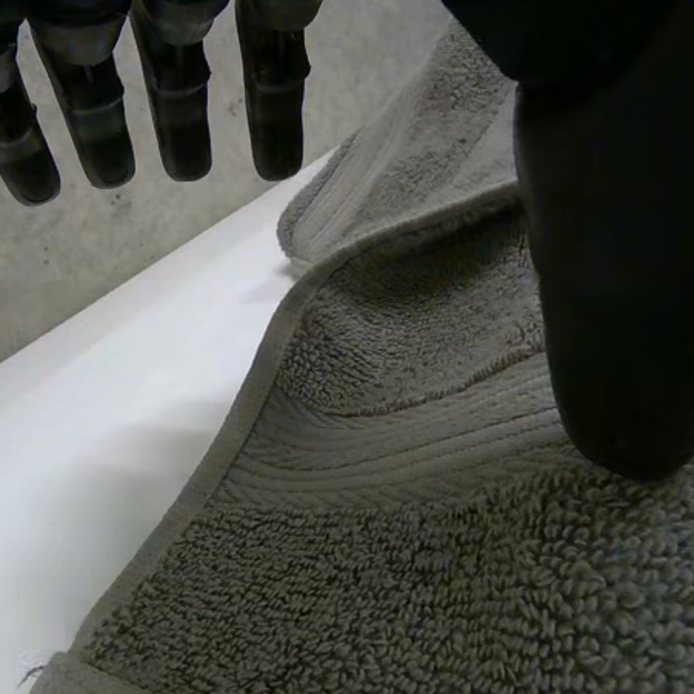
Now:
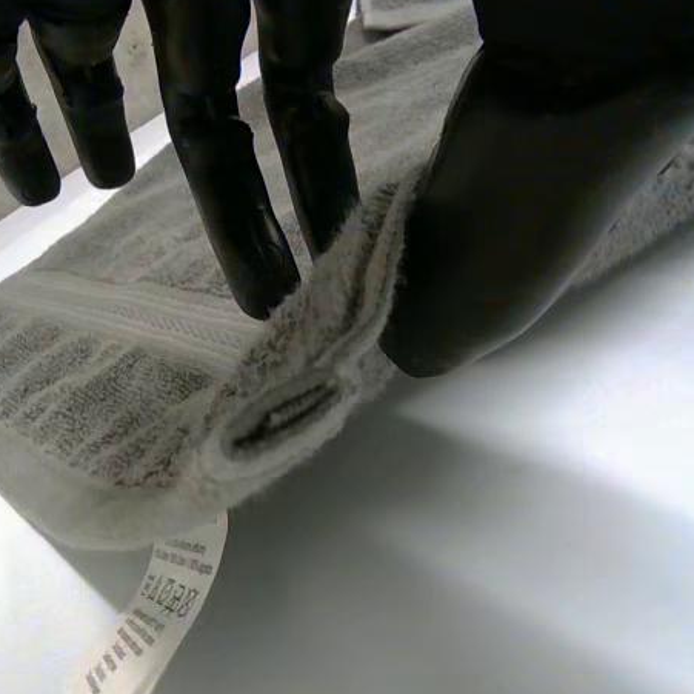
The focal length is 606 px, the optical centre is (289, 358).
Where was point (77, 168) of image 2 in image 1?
[45, 333]
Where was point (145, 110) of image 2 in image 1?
[128, 264]
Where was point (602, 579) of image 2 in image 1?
out of view
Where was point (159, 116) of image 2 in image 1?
[145, 271]
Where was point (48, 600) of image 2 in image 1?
out of view
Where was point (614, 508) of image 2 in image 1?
out of view
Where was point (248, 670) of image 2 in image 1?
out of view
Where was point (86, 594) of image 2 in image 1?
out of view
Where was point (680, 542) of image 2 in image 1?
out of view
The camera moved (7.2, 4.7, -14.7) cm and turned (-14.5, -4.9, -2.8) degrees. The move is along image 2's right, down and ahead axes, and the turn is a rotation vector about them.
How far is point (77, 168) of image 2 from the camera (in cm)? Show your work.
Match in image 1: (45, 333)
Lens distortion: small
Without the rotation = (45, 333) rotated by (14.5, 4.9, 2.8) degrees = (99, 166)
Parallax in x = 99 - 77 = 22 px
Pixels from centre = 99 - 289 = -190 px
Depth = (focal length * move right - pixels from centre * move ahead) / parallax = (606 * 7.2 - (-190) * (-14.7)) / 22 = (4363.2 - 2793) / 22 = 1570.2 / 22 = 71.4 cm
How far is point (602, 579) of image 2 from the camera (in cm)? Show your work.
Match in image 1: out of view, so can't triangulate
Depth by eye ≈ 11.3 cm
